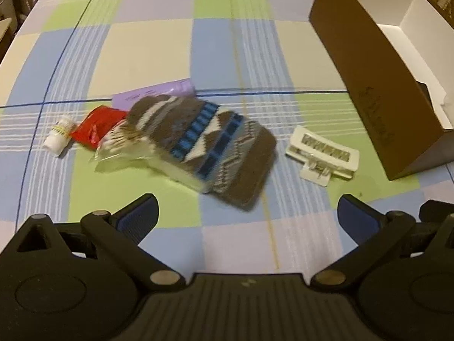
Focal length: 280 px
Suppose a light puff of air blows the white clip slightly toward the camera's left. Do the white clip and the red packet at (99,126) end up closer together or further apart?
closer together
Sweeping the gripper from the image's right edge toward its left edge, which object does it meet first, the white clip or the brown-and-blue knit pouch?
the white clip
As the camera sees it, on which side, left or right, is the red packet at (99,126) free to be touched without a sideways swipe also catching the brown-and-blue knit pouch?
left
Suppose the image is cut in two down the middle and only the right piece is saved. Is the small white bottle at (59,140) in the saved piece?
no
